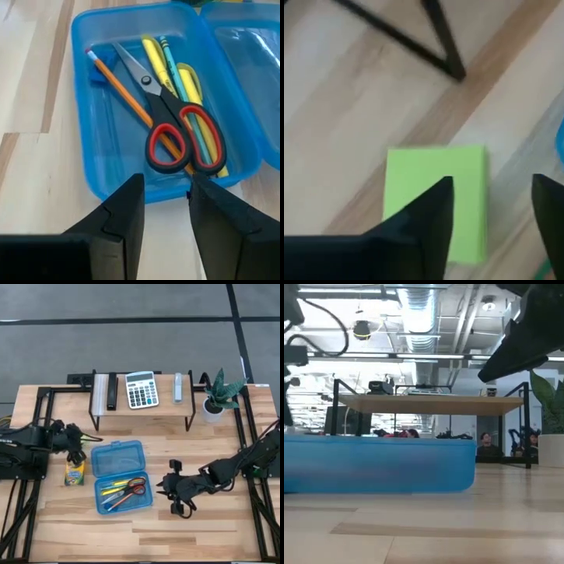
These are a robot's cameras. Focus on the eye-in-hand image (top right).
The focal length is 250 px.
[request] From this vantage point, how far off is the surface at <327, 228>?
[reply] About 21.4 cm.
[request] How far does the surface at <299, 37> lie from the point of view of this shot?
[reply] About 27.2 cm.
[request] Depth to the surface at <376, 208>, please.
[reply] About 20.5 cm.
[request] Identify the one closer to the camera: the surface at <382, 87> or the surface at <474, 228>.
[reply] The surface at <474, 228>.
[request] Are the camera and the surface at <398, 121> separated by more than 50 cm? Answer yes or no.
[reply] No.
